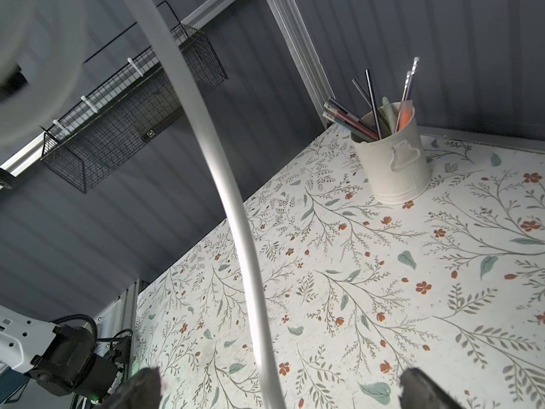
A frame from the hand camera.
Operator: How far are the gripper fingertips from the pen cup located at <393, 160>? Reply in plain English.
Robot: Roughly 13.9 inches.
